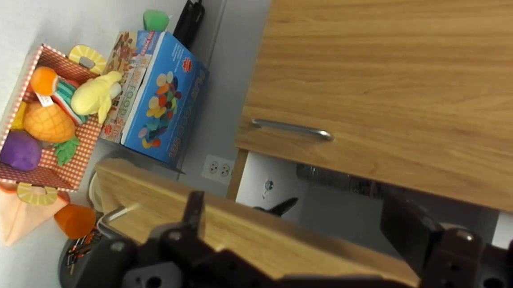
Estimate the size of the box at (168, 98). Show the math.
Physical size: about 27.6 cm
Edge pixels: (147, 155), (188, 50)
Apparent size = sqrt((188 - 147)^2 + (155 - 50)^2) = 113 px
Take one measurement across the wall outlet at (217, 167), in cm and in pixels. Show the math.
Physical size: about 6.6 cm
Edge pixels: (215, 180), (220, 157)
Apparent size = sqrt((220 - 215)^2 + (180 - 157)^2) = 24 px
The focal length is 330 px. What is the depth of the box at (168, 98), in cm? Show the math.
Distance from the camera = focal length * physical size / apparent size = 330 * 27.6 / 113 = 80.6 cm
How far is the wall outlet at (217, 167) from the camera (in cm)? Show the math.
Distance from the camera = focal length * physical size / apparent size = 330 * 6.6 / 24 = 90.8 cm
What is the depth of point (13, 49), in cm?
66.8
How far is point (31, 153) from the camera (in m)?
0.657
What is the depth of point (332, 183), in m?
0.651
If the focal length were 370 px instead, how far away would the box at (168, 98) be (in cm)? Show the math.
Distance from the camera = focal length * physical size / apparent size = 370 * 27.6 / 113 = 90.4 cm
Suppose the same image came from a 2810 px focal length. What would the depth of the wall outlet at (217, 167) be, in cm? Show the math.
Distance from the camera = focal length * physical size / apparent size = 2810 * 6.6 / 24 = 772.8 cm
